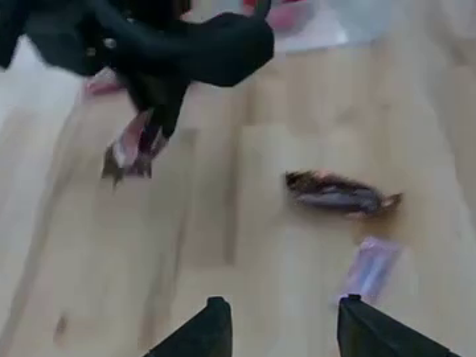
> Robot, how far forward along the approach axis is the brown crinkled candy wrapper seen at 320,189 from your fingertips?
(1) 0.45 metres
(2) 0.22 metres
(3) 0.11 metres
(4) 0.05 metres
2
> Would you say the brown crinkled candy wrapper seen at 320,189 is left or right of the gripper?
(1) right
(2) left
1
